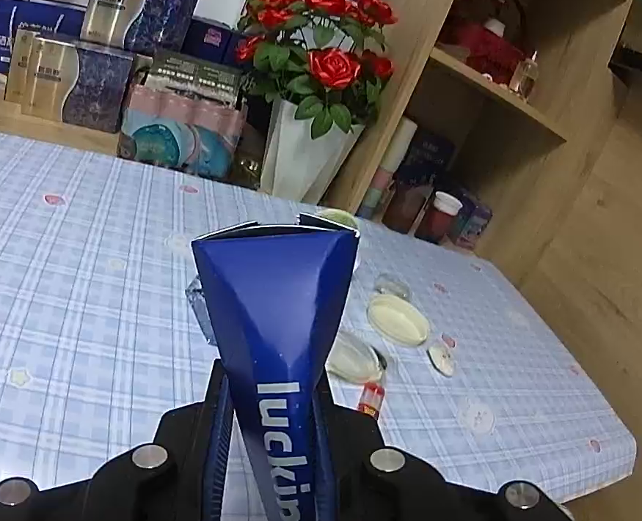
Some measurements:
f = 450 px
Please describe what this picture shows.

A black gripper holds a blue package over a table with a light blue checked tablecloth, with small items on the table and red flowers, boxes and wooden shelves behind it.

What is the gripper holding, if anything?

A blue package labeled "luckin"

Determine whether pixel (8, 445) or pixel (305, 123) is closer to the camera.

Pixel (8, 445)

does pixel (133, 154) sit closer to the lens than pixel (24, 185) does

No

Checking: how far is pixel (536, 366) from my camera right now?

Approximately 0.674 metres

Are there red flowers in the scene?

Yes, there are red flowers in a white vase.

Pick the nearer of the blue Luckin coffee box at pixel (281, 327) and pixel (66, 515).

Pixel (66, 515)

